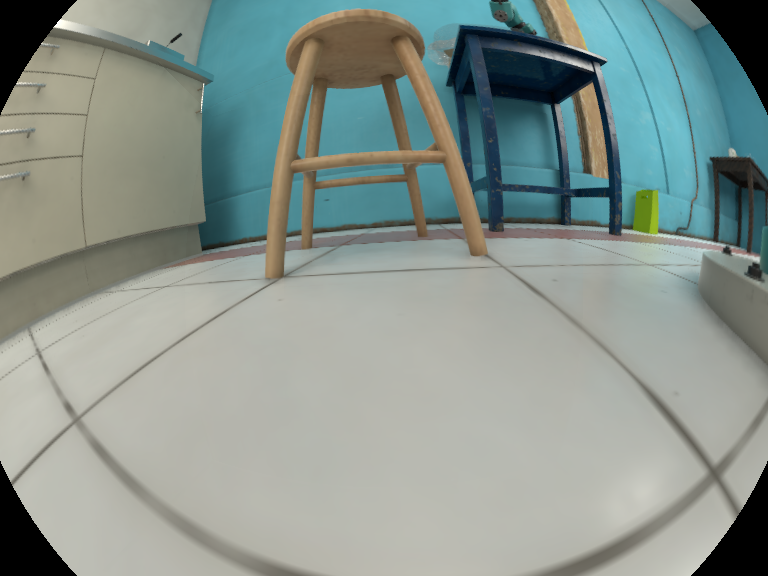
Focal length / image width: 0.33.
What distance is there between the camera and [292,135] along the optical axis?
11.98 inches

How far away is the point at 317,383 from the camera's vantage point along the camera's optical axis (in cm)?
11.1

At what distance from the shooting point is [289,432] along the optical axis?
8.1cm

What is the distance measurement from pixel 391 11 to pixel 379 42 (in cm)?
127.6

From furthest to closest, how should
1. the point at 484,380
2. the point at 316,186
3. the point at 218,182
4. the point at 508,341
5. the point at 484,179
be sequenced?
the point at 218,182, the point at 484,179, the point at 316,186, the point at 508,341, the point at 484,380

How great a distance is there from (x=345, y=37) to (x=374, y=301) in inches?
18.44

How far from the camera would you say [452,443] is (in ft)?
0.237

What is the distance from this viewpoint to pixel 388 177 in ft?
1.881

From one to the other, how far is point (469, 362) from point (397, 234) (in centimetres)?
68.4

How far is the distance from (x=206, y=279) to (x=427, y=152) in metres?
0.434

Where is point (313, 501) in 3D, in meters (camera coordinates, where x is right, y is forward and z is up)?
(-0.020, 0.053, -0.062)

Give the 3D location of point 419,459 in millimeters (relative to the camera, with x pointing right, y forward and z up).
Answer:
(11, 68, -55)

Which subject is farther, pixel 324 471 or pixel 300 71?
pixel 300 71

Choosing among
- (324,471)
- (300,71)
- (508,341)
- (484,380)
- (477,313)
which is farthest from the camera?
(300,71)

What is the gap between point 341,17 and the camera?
9.36 inches

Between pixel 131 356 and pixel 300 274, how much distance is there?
0.795 ft

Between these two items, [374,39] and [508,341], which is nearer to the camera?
[508,341]

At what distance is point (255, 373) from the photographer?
0.118 m

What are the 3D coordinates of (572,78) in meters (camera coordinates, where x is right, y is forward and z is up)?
(0.815, 0.604, 0.905)

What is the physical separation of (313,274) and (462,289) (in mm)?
199

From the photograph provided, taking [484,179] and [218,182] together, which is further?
[218,182]

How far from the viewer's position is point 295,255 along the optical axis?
1.742ft

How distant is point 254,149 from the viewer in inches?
45.18
